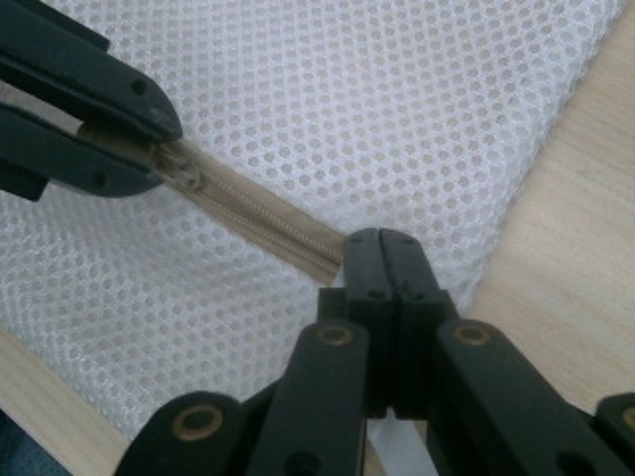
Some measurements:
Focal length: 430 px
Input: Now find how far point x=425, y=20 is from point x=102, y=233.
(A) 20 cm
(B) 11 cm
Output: B
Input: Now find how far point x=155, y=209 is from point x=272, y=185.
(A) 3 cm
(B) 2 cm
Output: A
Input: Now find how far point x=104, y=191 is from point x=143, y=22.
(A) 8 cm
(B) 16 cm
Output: A
